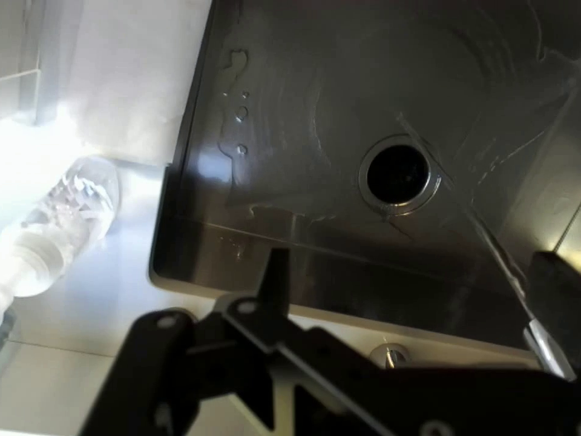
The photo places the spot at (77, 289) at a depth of 0.459 m.
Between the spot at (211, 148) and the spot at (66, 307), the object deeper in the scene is the spot at (211, 148).
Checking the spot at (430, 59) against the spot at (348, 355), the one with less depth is the spot at (348, 355).
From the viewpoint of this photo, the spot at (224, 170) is 0.598 m away.
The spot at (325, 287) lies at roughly 0.597 m from the camera.
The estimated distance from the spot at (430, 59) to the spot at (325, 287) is 0.323 m.
